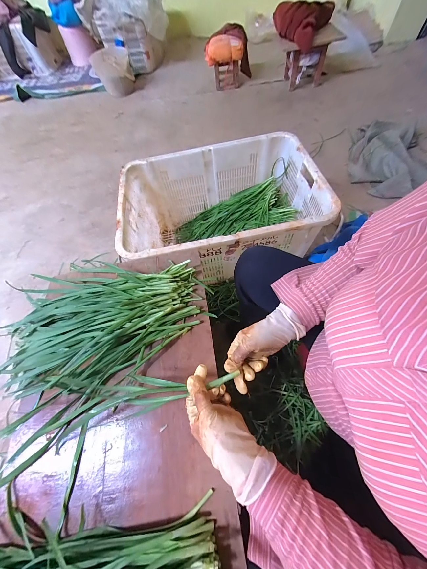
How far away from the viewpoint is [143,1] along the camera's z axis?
1.448 meters

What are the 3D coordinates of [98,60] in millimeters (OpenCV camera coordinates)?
(-934, -1822, 1682)

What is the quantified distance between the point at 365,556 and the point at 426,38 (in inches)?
111.90

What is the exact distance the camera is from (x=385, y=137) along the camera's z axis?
1149 mm

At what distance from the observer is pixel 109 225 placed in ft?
3.747

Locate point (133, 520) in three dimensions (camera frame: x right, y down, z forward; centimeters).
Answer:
(-13.3, 39.0, 34.3)

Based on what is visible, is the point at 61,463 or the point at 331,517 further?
the point at 61,463

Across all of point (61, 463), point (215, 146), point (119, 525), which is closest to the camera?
point (119, 525)

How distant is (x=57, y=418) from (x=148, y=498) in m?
0.236

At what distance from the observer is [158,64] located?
79.07 inches

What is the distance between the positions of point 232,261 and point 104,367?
0.481 metres

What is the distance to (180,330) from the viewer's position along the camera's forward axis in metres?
0.470

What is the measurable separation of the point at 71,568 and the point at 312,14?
211.8 cm

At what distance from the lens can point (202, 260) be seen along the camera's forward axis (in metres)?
0.692

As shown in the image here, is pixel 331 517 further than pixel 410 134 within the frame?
No

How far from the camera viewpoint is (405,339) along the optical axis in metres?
0.180

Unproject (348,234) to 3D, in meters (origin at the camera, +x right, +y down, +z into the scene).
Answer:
(0.544, -0.204, 0.837)

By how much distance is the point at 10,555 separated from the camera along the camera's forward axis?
334 millimetres

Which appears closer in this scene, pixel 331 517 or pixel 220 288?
pixel 331 517

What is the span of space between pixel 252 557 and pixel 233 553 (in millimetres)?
121

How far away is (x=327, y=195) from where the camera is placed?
2.027 feet

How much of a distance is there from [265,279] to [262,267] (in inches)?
1.19

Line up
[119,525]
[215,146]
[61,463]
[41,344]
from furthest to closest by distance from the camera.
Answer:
[215,146], [41,344], [61,463], [119,525]
